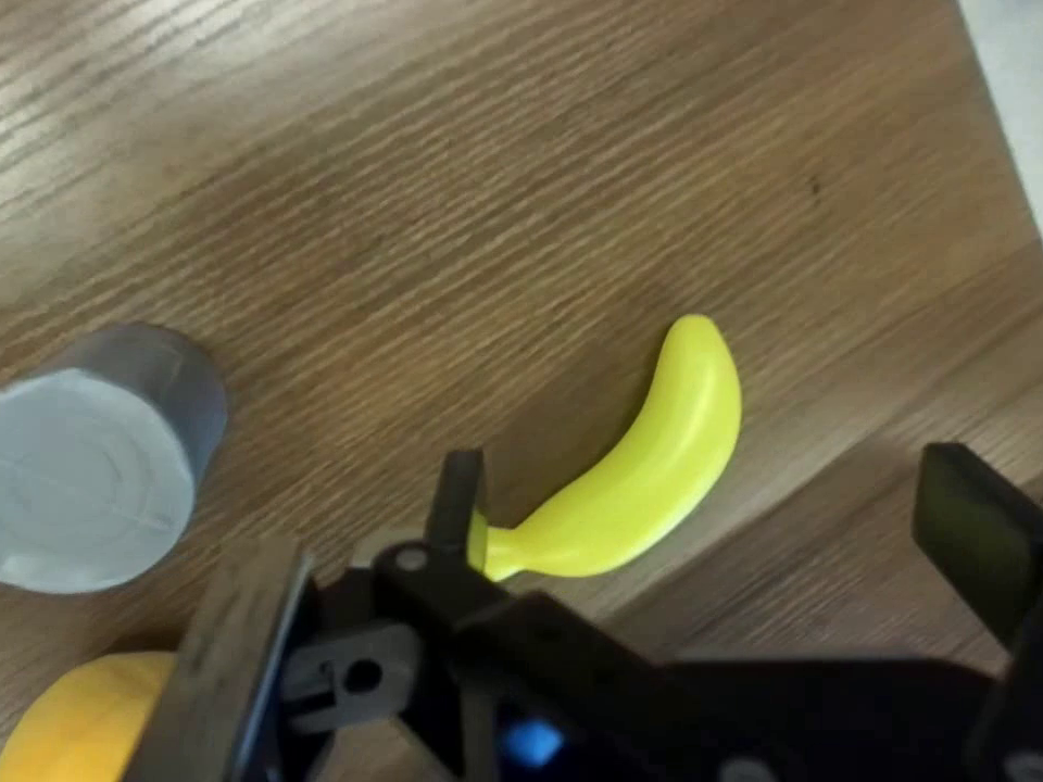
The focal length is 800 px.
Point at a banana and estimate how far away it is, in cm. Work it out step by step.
Position in the image: (617, 508)
Endpoints: (541, 572), (732, 362)
Span in pixels = sqrt((732 - 541)**2 + (572 - 362)**2) = 284 px
Real span ~ 8.5 cm
Distance = focal length * real span / span in pixels = 800 * 8.5 / 284 = 23.9 cm
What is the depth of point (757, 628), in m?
0.282
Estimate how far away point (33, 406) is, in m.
0.148
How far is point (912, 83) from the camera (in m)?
0.253
